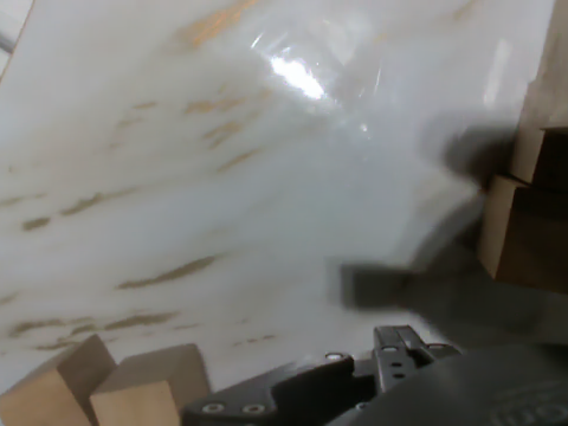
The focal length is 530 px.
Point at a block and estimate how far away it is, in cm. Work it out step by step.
Position in the image: (156, 382)
Edges: (92, 404), (206, 378)
Apparent size = √((206 − 92)² + (404 − 378)²) = 117 px
True size ≈ 6.9 cm
Depth = focal length × true size ÷ apparent size = 530 × 6.9 ÷ 117 = 31.3 cm
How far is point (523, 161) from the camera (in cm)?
27.0
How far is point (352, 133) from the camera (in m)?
0.308
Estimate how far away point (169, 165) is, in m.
0.326
